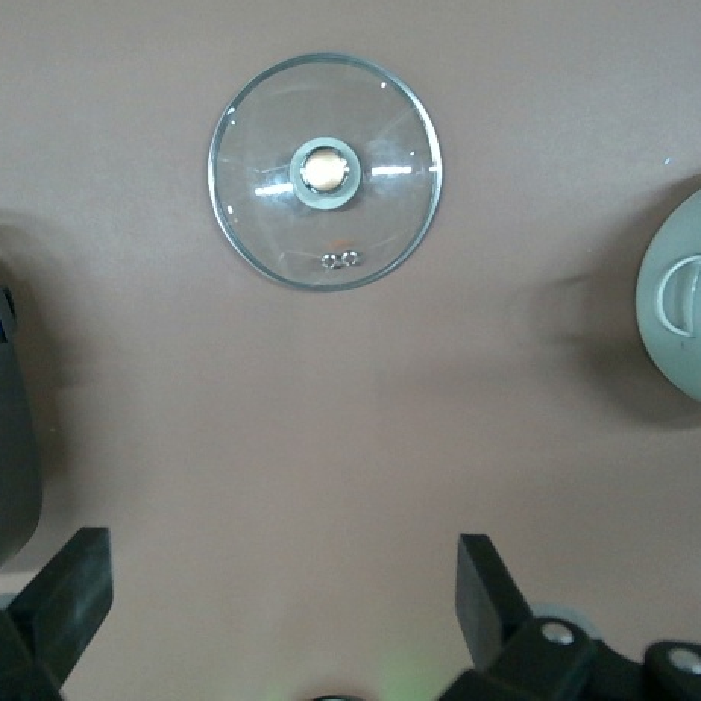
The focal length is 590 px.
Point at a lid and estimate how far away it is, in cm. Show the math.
Pixel: (325, 163)
Opposite edges: (297, 59), (353, 285)
Apparent size = sqrt((353 - 297)^2 + (285 - 59)^2) = 233 px
Physical size: about 23.8 cm
Depth = focal length * physical size / apparent size = 590 * 23.8 / 233 = 60.3 cm
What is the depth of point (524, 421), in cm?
65.6
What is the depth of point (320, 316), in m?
0.639
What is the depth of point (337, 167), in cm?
56.9
